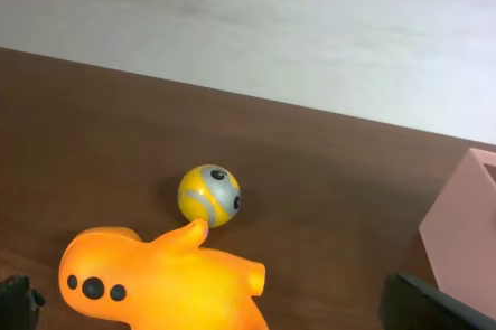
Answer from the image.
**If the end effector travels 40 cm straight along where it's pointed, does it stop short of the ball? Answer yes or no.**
no

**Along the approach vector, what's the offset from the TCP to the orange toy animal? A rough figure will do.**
I'd say 9 cm.

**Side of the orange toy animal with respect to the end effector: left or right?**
Left, judging by the image.

